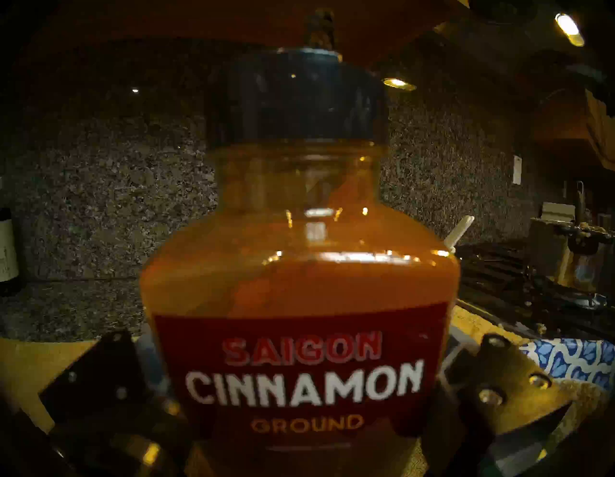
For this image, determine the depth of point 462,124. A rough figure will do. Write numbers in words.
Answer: Sixty-four centimetres.
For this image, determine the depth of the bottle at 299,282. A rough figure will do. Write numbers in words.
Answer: Five centimetres.
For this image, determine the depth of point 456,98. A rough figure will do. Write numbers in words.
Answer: Sixty-one centimetres.
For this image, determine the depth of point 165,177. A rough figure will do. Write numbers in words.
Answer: Forty centimetres.
